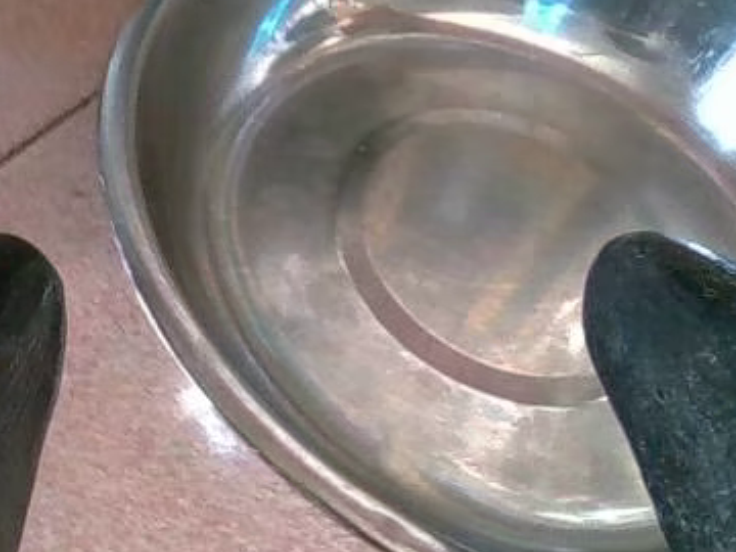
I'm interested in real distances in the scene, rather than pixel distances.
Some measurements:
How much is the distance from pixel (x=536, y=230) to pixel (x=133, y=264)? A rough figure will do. Just about 9 cm.
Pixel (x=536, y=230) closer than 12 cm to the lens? No.
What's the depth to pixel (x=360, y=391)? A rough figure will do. Depth: 15 cm.
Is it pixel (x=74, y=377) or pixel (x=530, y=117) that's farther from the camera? Farther: pixel (x=530, y=117)
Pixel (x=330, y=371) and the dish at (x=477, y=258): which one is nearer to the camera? Closer: pixel (x=330, y=371)
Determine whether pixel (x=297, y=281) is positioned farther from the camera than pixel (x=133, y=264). Yes.
